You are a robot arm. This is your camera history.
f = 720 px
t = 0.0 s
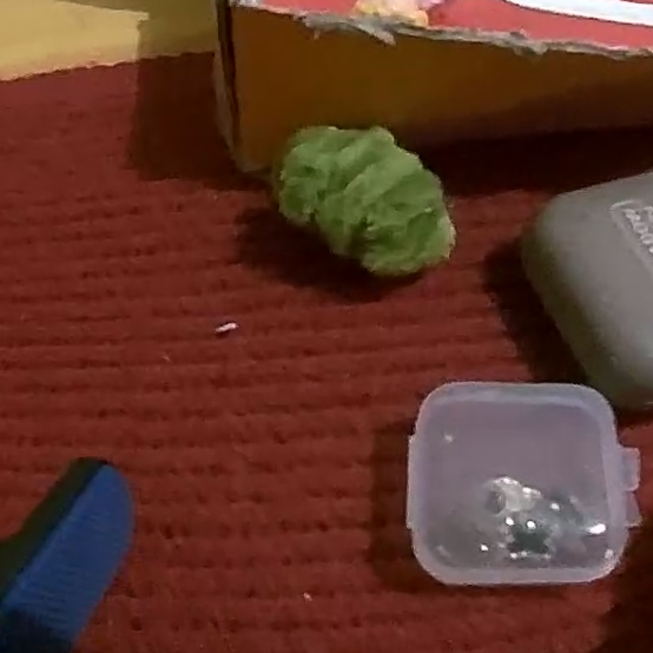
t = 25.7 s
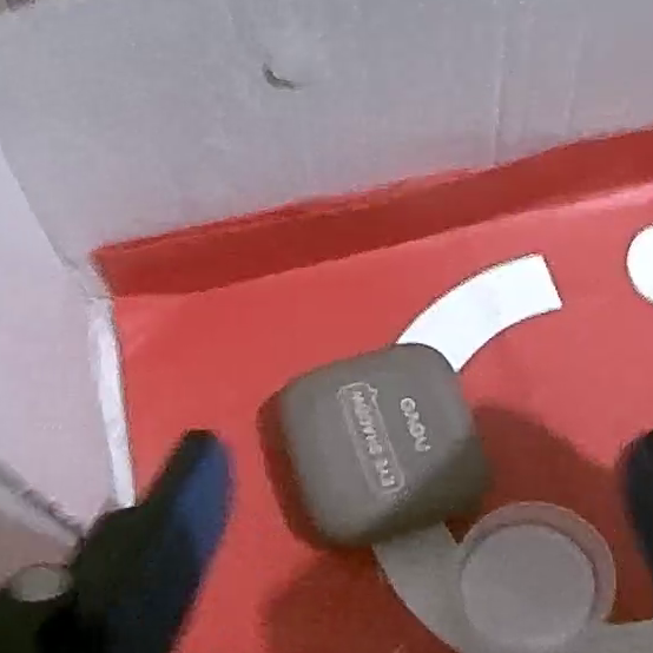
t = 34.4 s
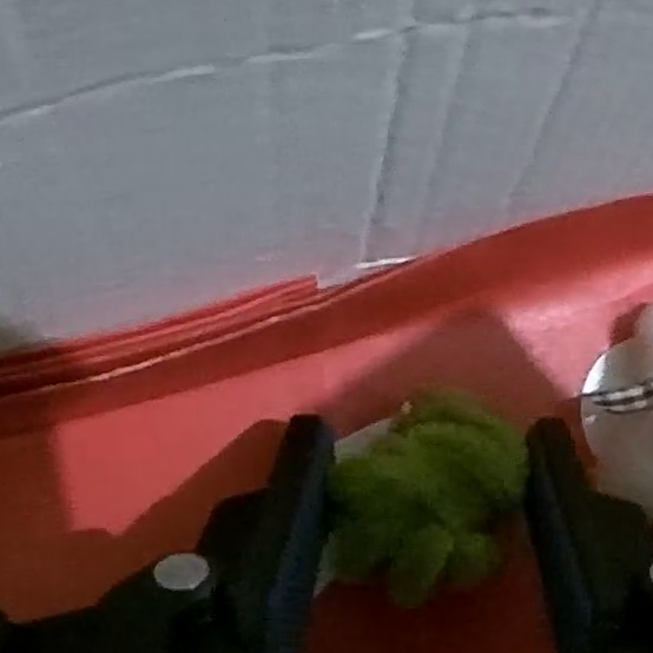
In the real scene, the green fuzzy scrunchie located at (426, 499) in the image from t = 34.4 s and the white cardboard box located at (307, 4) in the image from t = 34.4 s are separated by 7.2 cm, point to point.
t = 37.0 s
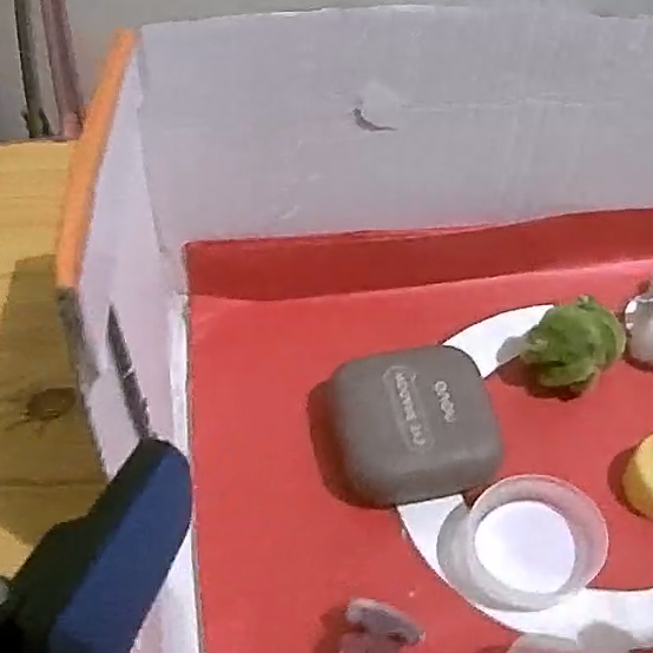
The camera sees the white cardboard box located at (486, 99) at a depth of 24.0 cm.
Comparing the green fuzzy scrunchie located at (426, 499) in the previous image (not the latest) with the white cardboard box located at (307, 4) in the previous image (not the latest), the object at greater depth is the green fuzzy scrunchie.
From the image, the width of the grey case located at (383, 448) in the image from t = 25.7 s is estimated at 4.9 cm.
